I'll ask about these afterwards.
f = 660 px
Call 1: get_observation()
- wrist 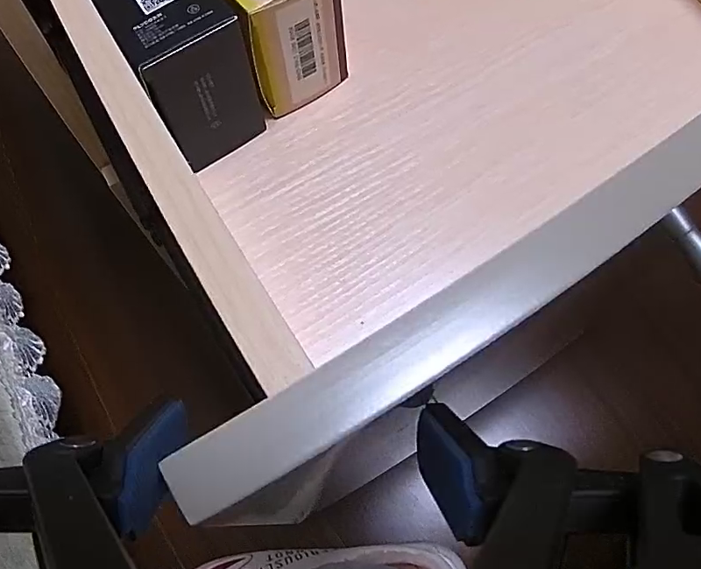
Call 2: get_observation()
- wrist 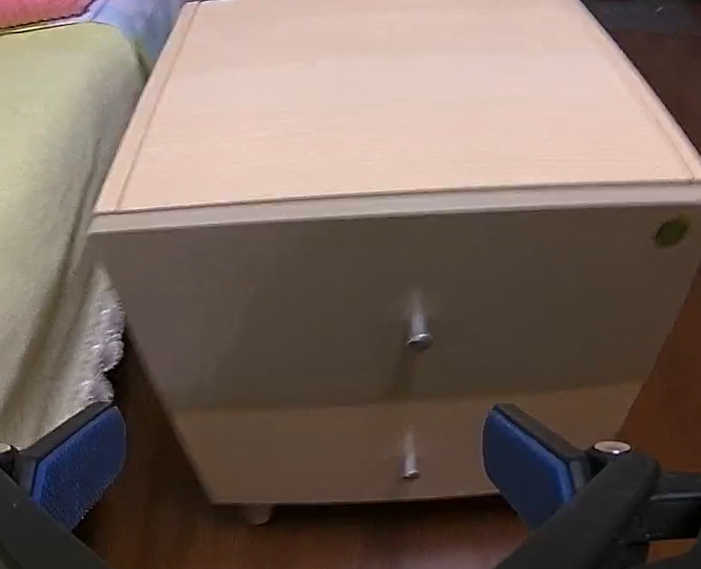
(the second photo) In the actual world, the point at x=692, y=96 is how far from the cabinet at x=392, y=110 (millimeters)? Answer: approx 1170 mm
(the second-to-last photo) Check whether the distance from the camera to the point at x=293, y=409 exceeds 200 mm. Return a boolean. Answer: False
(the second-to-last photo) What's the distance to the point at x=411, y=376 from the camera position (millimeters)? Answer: About 138 mm.
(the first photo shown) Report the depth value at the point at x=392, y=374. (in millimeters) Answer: Around 138 mm.
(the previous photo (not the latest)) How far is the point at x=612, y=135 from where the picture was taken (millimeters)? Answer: I'd say 291 mm.
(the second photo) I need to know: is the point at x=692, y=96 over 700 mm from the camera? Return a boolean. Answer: True
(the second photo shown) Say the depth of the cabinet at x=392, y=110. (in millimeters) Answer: Roughly 468 mm.
